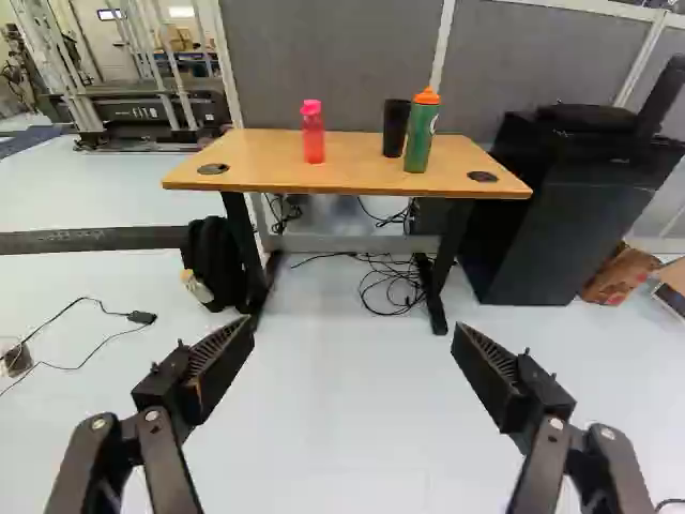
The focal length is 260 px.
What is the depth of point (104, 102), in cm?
264.2
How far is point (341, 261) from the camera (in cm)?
151.5
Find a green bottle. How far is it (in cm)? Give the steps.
Location: (419, 141)
Edges: (406, 127), (434, 132)
Apparent size = √((434 − 406)² + (132 − 127)²) = 28 px
Real size ≈ 7.8 cm
Distance = focal length × real size / apparent size = 260 × 7.8 / 28 = 72.4 cm
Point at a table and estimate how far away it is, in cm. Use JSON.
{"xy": [257, 161], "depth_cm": 85.0}
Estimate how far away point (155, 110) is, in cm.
266.9
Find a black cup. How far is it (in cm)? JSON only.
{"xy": [395, 129], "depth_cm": 82.8}
